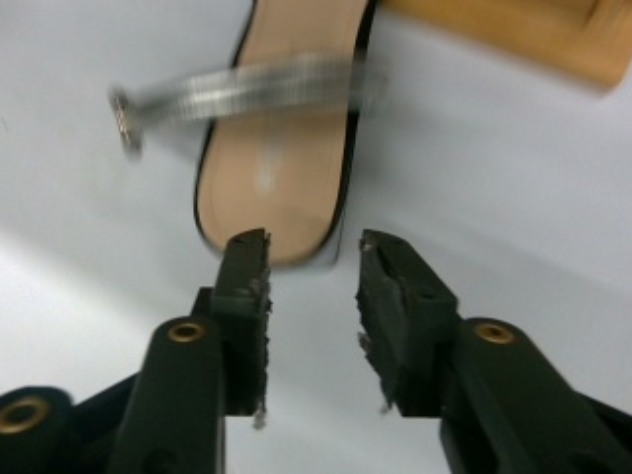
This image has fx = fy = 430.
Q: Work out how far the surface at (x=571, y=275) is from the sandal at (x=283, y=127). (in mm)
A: 136 mm
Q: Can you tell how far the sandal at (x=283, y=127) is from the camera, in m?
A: 0.183 m
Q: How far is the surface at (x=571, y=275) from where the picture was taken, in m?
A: 0.189 m
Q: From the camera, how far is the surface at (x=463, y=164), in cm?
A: 19.6 cm
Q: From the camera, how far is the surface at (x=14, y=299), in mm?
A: 197 mm
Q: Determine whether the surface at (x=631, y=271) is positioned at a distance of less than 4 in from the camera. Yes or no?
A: no
